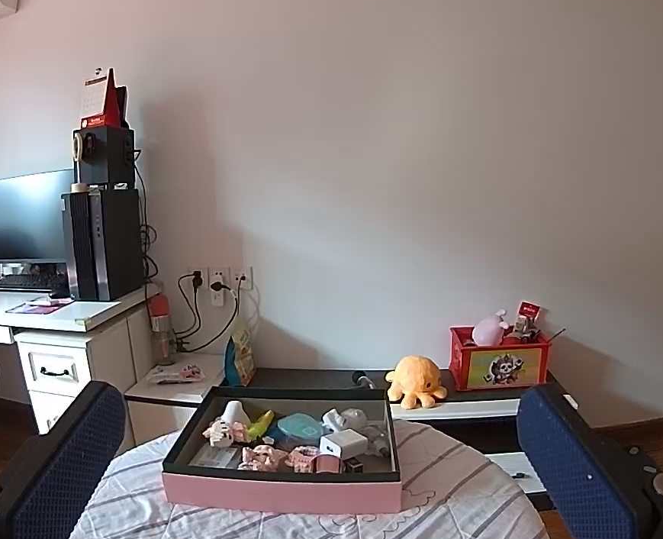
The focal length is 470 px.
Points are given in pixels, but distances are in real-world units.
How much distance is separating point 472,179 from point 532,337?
0.58 metres

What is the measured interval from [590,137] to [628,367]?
36.49 inches

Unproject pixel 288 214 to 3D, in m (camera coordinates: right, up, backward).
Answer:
(-0.149, 0.190, -1.631)

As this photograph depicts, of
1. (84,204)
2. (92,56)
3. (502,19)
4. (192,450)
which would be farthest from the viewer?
(92,56)

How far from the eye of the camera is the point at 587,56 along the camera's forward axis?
1.47m

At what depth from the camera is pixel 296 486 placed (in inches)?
18.72

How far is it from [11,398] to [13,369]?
0.17 m

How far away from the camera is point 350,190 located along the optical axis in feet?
5.26

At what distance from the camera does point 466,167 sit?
156.4 centimetres

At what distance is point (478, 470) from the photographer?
54.2cm

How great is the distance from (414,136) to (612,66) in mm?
872

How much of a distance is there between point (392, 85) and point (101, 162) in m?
1.02

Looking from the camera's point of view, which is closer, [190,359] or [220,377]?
[220,377]

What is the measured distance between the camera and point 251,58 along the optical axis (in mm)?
1563

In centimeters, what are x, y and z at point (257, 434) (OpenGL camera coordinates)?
(-9.9, -22.4, -60.4)

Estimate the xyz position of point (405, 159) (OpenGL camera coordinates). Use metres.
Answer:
(0.256, 0.375, -1.576)

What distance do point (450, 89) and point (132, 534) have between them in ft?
5.17

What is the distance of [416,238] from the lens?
1.61 meters

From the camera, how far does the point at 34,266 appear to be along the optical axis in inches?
64.60

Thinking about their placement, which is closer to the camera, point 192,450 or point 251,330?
point 192,450

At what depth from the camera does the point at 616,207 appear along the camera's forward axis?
1.53m

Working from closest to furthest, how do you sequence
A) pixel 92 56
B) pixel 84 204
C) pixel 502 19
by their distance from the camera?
pixel 84 204 < pixel 502 19 < pixel 92 56
